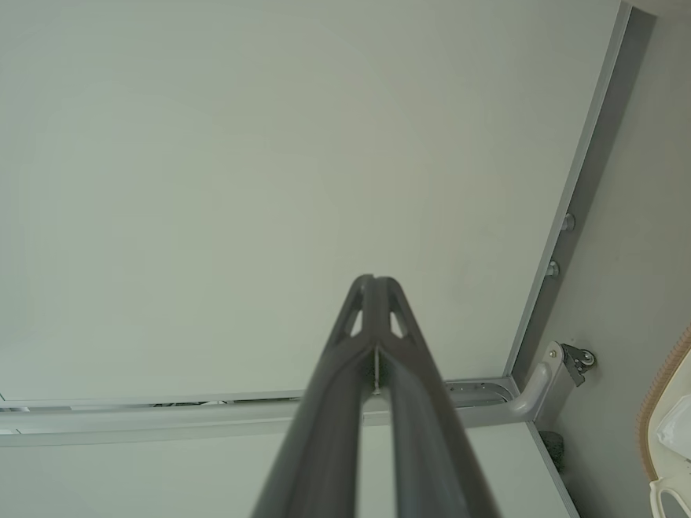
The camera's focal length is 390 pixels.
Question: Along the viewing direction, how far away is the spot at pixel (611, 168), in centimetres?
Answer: 64.8 centimetres

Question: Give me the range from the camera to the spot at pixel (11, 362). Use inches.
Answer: 31.1 inches

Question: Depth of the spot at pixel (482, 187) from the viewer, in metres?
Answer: 0.658 metres

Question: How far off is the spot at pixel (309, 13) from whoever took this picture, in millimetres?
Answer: 516 millimetres

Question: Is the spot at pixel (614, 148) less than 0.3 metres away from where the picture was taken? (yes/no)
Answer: No

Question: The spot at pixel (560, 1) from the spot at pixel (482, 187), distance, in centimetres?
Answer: 28.5 centimetres

